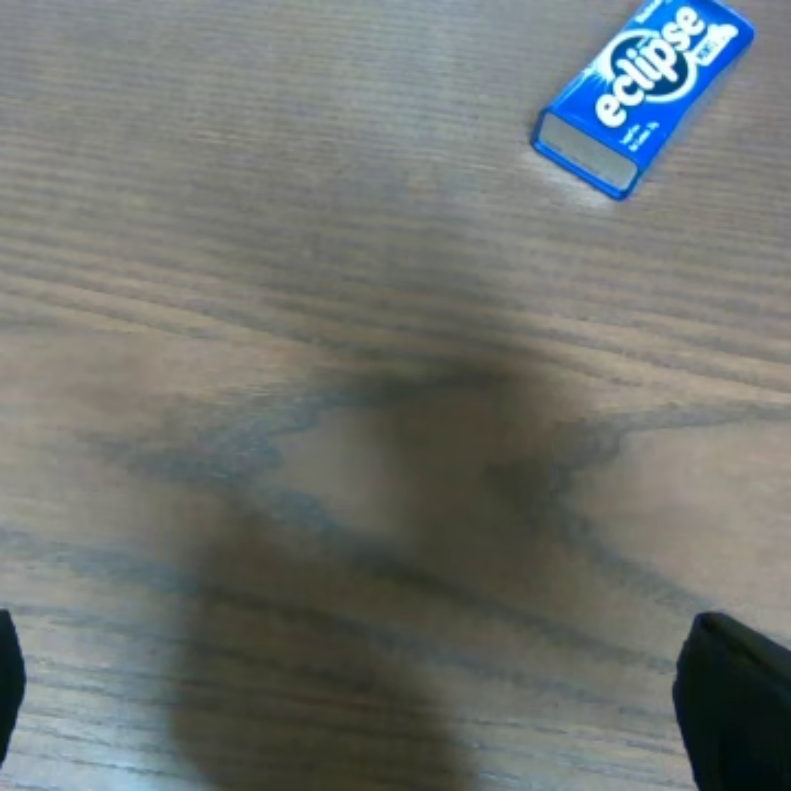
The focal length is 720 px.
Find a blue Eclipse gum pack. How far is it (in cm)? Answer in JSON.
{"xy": [605, 128], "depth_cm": 22.6}
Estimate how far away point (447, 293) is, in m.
0.228
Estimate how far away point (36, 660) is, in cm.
18.9
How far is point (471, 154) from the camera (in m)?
0.248
